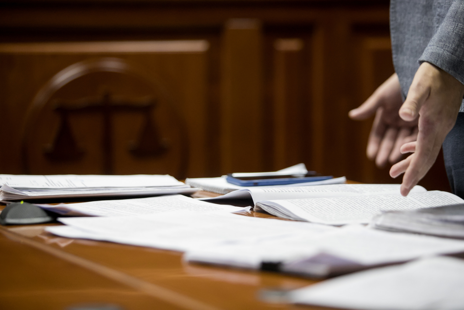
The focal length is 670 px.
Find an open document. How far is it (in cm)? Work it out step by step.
Position in the image: (314, 191)
Endpoints: (199, 199), (426, 189)
Size in pixels = √((426 - 199)² + (199 - 189)²) = 227 px
Physical size ≈ 30.3 cm
Depth = focal length × physical size / size in pixels = 670 × 30.3 / 227 = 89.4 cm
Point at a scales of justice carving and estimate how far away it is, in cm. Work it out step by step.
Position in the image: (108, 113)
Endpoints: (26, 116), (186, 129)
Size in pixels = √((186 - 26)² + (129 - 116)²) = 161 px
Physical size ≈ 39.1 cm
Depth = focal length × physical size / size in pixels = 670 × 39.1 / 161 = 162.7 cm
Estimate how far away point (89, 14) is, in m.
1.64
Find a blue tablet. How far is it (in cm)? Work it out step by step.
Position in the image: (274, 180)
Endpoints: (228, 181), (333, 177)
Size in pixels = √((333 - 228)² + (181 - 177)²) = 105 px
Physical size ≈ 15.4 cm
Depth = focal length × physical size / size in pixels = 670 × 15.4 / 105 = 98.3 cm
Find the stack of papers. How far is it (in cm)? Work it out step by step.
Position in the image: (182, 227)
Endpoints: (49, 227), (335, 227)
Size in pixels = 335 - 49 = 286 px
Physical size ≈ 29.7 cm
Depth = focal length × physical size / size in pixels = 670 × 29.7 / 286 = 69.6 cm
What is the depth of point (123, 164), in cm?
163.4
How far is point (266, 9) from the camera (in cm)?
167.2
